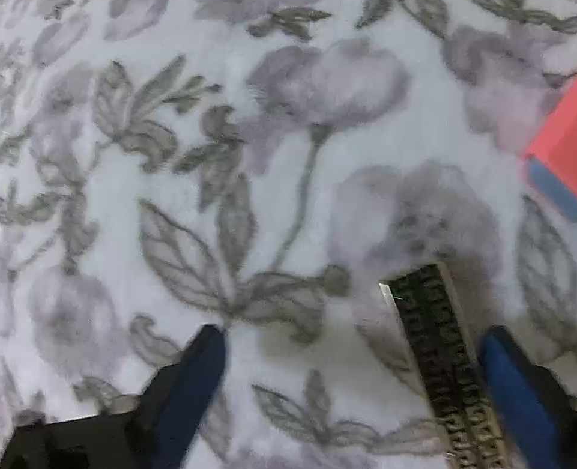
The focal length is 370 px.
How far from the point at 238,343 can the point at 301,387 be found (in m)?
0.03

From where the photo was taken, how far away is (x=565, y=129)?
0.09 m

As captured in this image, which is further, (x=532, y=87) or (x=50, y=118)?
(x=50, y=118)

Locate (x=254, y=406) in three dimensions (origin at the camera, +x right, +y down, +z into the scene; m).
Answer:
(-0.014, 0.059, 0.119)

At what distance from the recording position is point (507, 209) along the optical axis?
0.11 m

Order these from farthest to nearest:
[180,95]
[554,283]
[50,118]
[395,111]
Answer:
1. [50,118]
2. [180,95]
3. [395,111]
4. [554,283]

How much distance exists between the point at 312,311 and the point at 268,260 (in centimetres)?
2.3

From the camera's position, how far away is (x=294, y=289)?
121 millimetres

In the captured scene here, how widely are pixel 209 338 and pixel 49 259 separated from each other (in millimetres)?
109

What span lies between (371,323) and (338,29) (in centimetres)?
11.2

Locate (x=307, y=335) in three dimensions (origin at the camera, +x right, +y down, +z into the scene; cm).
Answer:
(0.6, 3.3, 11.8)

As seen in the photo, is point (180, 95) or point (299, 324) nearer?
point (299, 324)

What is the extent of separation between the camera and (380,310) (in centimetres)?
11.3

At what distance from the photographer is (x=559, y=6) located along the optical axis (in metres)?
0.11

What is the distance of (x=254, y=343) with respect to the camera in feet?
0.40

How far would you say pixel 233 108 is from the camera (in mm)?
136

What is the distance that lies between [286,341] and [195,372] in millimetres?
38

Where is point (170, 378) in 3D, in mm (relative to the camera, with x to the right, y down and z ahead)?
(-30, 35, 84)

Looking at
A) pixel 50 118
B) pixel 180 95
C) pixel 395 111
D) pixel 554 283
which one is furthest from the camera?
pixel 50 118

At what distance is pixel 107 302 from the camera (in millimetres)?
140

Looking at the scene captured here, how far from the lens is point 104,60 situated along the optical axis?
16.2cm

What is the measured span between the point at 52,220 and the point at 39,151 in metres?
0.04

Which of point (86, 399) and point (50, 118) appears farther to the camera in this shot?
point (50, 118)
